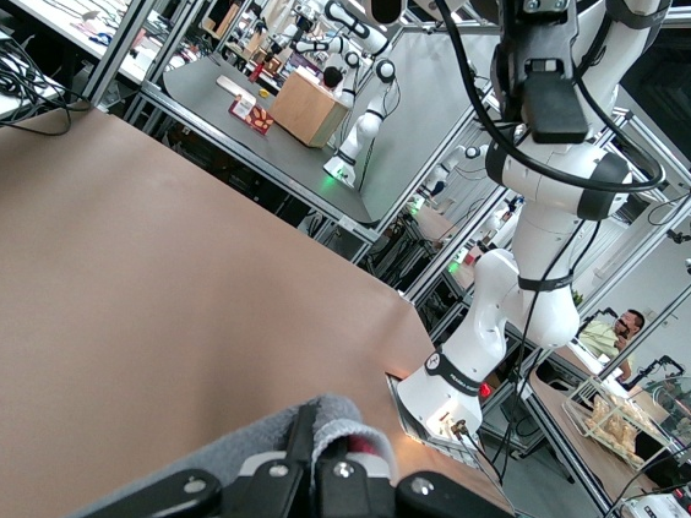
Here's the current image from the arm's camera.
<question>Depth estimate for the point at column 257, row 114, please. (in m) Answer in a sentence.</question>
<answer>From the lens, the point at column 257, row 114 is about 2.149m away.</answer>
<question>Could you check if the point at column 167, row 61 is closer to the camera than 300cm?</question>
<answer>yes</answer>
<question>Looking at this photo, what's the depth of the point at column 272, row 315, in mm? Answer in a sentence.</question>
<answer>The point at column 272, row 315 appears at a camera distance of 1020mm.</answer>
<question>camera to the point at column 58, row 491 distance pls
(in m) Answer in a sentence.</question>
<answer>The point at column 58, row 491 is at a depth of 0.461m.</answer>
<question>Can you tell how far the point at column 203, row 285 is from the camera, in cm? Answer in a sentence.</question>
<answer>The range from the camera to the point at column 203, row 285 is 94.4cm.</answer>
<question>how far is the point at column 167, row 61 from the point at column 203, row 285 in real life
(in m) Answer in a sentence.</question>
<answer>The Euclidean distance from the point at column 203, row 285 to the point at column 167, row 61 measures 1.092m.</answer>
